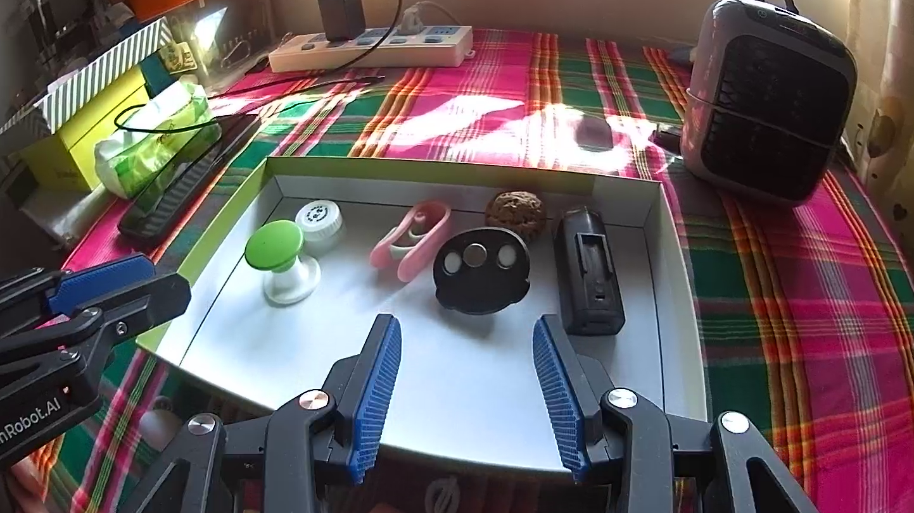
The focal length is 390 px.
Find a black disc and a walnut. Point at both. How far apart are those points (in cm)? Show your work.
Black disc: pixel (482, 271), depth: about 17.8 cm
Walnut: pixel (517, 211), depth: about 19.2 cm
Difference in the image plane: about 3.3 cm
Depth difference = 19.2 - 17.8 = 1.4 cm
Straight-line distance = sqrt(difference in the image plane^2 + depth difference^2) = sqrt(3.3^2 + 1.4^2) = 3.6 cm
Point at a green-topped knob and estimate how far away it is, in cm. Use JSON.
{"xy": [275, 246], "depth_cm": 17.7}
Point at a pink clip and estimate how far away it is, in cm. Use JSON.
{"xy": [411, 240], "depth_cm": 20.2}
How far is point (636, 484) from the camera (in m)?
0.052
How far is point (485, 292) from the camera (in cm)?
17.6
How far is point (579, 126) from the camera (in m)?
0.292
